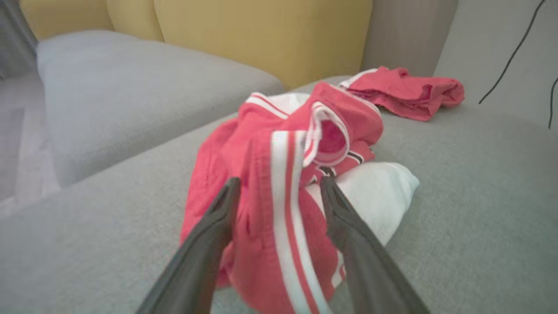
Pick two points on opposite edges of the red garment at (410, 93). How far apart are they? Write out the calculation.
True size ≈ 18.1 cm
Edge pixels: (345, 80), (458, 104)
Size in the image = sqrt((458 - 345)^2 + (104 - 80)^2) = 116 px
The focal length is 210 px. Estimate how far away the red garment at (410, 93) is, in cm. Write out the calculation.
Distance from the camera = focal length * true size / size in the image = 210 * 18.1 / 116 = 32.8 cm
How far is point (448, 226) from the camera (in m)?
0.170
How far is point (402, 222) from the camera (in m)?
0.171
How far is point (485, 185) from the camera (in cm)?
21.0
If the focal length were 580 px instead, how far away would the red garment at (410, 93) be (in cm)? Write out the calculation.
Distance from the camera = focal length * true size / size in the image = 580 * 18.1 / 116 = 90.5 cm
